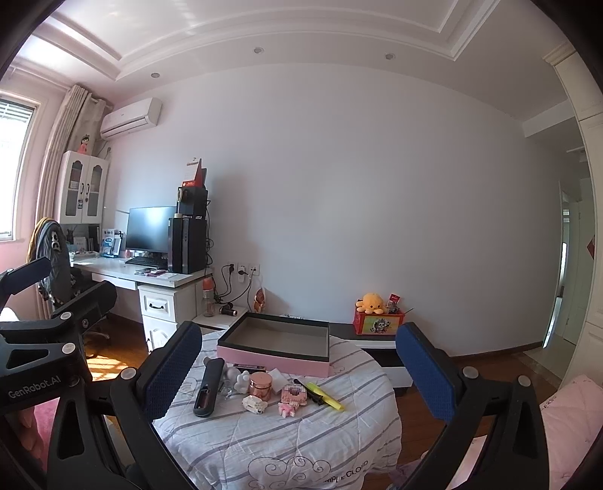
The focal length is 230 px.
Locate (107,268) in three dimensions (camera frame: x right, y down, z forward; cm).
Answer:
(-139.8, 8.0, 129.6)

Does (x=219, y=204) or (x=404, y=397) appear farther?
(x=219, y=204)

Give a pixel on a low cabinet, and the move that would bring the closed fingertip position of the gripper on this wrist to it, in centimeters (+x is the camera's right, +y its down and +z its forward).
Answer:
[377,339], offset (52.9, 50.2, 127.5)

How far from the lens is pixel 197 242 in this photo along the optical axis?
1.518m

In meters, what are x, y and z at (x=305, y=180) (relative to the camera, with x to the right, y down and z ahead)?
(0.064, -0.572, 1.647)

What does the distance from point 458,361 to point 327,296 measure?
145.1 cm

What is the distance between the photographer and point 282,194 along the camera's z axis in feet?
5.472

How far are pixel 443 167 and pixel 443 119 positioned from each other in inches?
19.75

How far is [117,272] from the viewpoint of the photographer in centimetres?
124.8

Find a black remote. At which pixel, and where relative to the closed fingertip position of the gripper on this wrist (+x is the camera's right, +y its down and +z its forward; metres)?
(208,388), offset (-0.170, 0.212, 0.240)

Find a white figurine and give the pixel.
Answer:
[241,381]

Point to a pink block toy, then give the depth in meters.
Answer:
[294,395], 0.421 meters

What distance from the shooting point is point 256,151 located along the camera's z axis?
5.447ft

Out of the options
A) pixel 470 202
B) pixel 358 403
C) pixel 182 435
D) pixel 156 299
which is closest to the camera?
pixel 182 435

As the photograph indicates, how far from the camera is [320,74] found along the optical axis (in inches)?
61.30

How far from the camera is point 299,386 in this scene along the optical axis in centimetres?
43.4

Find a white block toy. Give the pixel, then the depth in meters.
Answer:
[254,403], 0.364 meters

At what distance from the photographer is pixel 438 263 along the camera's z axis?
1601 mm

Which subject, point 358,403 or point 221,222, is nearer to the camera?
point 358,403

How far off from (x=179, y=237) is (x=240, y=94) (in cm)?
136.0

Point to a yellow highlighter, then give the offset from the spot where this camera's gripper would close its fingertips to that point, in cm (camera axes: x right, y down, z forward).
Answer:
(326, 396), offset (5.9, 24.4, 28.1)

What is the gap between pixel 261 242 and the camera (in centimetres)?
170.7

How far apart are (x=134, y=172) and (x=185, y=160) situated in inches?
25.61
